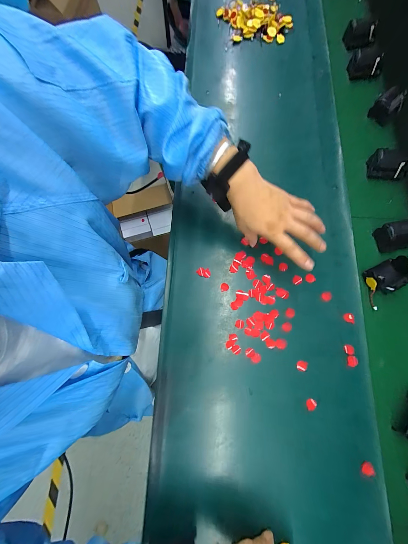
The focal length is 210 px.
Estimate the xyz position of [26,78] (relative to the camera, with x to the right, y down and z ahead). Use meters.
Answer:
(-0.139, -0.153, 0.166)

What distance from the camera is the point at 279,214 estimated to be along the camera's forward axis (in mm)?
321

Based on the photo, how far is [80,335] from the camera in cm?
21.2

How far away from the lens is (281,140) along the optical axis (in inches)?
20.76

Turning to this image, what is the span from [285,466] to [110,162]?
50.3 centimetres

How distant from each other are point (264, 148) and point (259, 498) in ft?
2.272

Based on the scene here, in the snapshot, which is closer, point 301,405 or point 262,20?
point 301,405

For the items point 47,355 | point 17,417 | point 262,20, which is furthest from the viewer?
point 262,20

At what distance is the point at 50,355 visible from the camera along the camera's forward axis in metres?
0.220

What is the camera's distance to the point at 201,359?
1.203 feet

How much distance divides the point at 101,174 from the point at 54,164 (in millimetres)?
61

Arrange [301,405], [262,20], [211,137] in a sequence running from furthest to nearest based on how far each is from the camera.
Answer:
[262,20], [301,405], [211,137]

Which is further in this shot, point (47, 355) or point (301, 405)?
point (301, 405)

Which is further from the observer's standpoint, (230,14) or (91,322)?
(230,14)

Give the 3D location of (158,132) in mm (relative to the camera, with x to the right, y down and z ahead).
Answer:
(-59, -182, 275)

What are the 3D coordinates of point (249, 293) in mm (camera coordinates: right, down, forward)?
(86, 41, 389)

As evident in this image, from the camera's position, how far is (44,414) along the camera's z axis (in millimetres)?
203

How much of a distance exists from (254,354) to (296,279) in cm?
15.7

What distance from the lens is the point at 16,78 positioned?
0.161 metres

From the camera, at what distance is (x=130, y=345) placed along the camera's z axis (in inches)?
11.57

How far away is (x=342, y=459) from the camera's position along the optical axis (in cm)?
32.6

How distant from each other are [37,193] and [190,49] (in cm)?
75.1

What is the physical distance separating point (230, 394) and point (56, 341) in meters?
0.270
